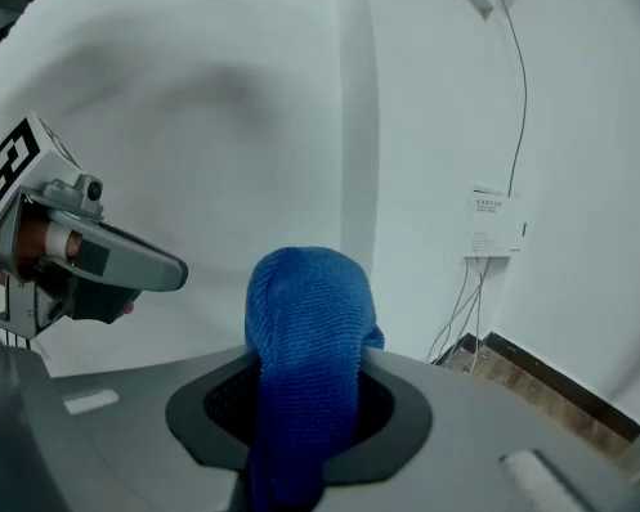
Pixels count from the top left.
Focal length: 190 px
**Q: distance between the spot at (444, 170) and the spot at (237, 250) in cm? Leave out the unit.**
44.9

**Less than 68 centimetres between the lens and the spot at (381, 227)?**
Yes.

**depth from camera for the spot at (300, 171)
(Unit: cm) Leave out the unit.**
34.4

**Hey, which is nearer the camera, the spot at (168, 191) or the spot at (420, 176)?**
spot at (168, 191)

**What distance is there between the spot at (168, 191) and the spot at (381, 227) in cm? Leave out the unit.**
36.4

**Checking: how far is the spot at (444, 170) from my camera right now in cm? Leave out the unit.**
35.1

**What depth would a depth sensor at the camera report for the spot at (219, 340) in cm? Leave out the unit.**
37.9

